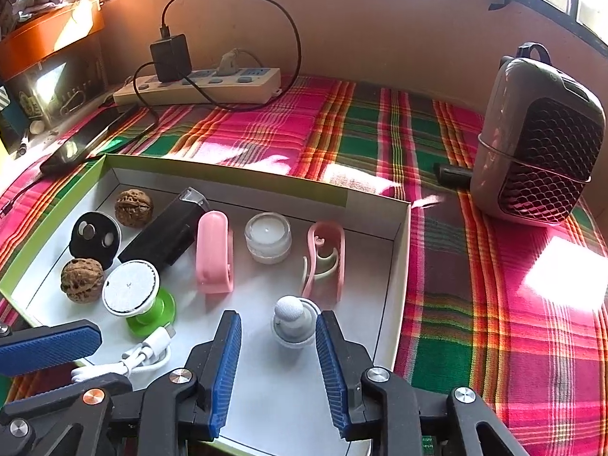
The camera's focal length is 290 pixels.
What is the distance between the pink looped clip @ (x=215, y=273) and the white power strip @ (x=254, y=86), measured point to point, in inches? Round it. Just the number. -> 10
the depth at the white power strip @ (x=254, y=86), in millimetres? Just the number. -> 310
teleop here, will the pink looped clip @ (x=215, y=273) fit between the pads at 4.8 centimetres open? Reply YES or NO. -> YES
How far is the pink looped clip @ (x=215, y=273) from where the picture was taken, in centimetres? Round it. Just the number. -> 15
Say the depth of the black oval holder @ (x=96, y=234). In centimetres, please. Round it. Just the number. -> 18
